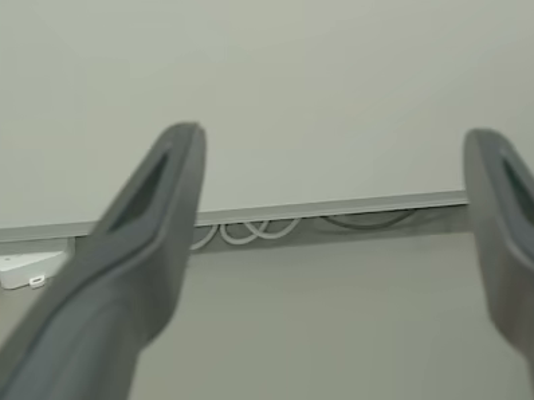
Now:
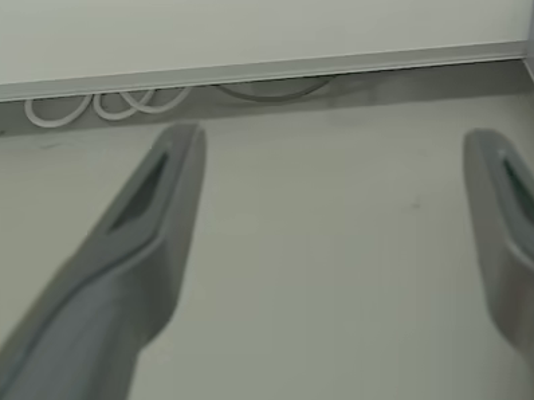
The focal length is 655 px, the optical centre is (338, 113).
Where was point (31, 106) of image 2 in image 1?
hidden
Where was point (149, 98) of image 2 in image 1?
[265, 227]
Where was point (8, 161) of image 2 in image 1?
hidden
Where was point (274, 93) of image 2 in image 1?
[366, 222]
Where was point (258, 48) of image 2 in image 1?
[358, 188]
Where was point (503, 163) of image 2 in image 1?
on the gripper
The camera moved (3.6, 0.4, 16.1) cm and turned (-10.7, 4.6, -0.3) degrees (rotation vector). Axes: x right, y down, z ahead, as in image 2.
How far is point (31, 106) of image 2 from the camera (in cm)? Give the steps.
Match in image 1: hidden, so can't triangulate
Depth ≈ 69.6 cm
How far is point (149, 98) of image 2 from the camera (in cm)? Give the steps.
Match in image 1: (265, 227)
Lens distortion: small
With the camera's turn undone = (265, 227) rotated by (10.7, -4.6, 0.3) degrees = (212, 104)
Parallax in x = 212 − 149 = 63 px
Pixels from centre = 212 − 338 = -126 px
Depth = (focal length × move right − pixels from centre × move ahead) / parallax = (655 × 3.6 − (-126) × 16.1) / 63 = (2358 − (-2028.6)) / 63 = 4386.6 / 63 = 69.6 cm
